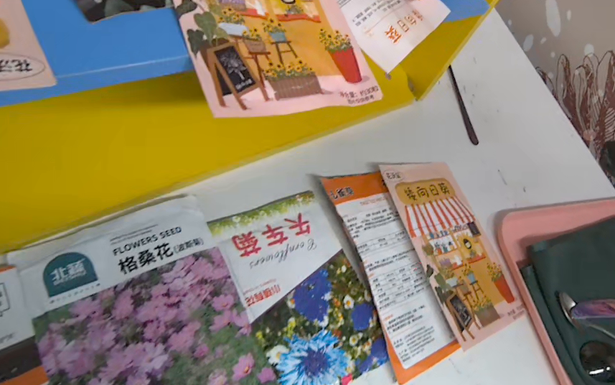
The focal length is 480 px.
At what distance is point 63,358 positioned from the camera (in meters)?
0.318

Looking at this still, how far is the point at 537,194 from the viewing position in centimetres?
55.6

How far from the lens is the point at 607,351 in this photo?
45.6cm

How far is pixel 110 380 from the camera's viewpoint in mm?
320

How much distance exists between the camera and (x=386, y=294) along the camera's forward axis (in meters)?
0.407

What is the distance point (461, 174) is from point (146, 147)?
1.042ft

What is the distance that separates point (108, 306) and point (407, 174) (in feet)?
0.897

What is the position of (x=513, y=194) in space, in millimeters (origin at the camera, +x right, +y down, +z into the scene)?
(246, 2, 541)

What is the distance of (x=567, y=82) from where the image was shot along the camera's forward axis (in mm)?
749

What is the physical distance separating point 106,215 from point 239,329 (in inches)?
4.60

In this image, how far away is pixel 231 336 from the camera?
1.138ft

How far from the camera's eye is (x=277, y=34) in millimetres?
307

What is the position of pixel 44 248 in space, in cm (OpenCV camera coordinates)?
(-15.6, 3.0, 34.6)

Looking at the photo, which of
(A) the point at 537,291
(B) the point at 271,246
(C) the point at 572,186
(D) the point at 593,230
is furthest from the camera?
(C) the point at 572,186

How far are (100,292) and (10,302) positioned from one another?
0.143 feet

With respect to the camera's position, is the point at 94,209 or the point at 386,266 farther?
the point at 386,266

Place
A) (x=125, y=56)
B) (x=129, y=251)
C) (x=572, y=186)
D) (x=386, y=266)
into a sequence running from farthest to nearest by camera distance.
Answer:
(x=572, y=186)
(x=386, y=266)
(x=129, y=251)
(x=125, y=56)

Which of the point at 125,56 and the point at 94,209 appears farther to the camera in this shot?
the point at 94,209

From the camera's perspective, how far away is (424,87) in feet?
1.796

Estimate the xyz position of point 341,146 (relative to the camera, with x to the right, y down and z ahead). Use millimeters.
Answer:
(37, -43, 483)

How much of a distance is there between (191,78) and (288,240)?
0.523 ft

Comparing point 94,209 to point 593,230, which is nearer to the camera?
point 94,209

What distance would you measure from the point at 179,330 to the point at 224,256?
60 millimetres
